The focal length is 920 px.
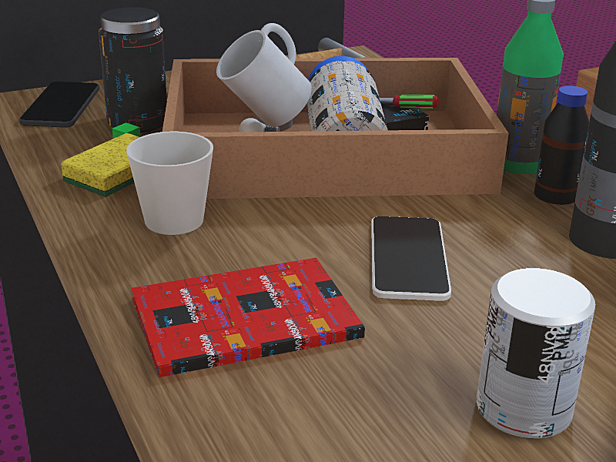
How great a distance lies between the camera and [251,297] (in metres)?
0.833

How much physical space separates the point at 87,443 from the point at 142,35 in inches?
37.15

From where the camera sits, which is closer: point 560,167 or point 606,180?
point 606,180

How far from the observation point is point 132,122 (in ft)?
3.844

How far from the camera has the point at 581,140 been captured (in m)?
0.997

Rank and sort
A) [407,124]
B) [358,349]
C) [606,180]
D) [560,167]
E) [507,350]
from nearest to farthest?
[507,350], [358,349], [606,180], [560,167], [407,124]

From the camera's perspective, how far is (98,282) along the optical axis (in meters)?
0.870

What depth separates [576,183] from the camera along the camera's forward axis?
1.024m

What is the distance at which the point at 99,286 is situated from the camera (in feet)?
2.840

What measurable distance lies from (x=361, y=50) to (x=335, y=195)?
53.3 cm

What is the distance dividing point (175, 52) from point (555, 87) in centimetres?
67.2

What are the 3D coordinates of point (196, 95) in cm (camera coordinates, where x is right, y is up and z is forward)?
(-14.8, 18.1, 122.8)

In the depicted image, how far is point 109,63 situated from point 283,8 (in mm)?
476

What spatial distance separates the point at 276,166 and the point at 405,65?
311 millimetres

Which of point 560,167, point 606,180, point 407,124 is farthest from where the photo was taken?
point 407,124

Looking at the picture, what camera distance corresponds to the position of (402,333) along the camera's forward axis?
0.809m

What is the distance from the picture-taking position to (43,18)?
137.6 centimetres

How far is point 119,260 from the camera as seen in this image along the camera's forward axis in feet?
2.975

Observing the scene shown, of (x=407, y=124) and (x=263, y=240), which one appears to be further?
(x=407, y=124)

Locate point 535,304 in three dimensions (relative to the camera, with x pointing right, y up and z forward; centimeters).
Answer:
(16.1, -5.2, 65.3)

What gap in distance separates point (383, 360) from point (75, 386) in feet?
3.494

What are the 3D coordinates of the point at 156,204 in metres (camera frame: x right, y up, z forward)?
(-0.153, 0.027, 0.933)
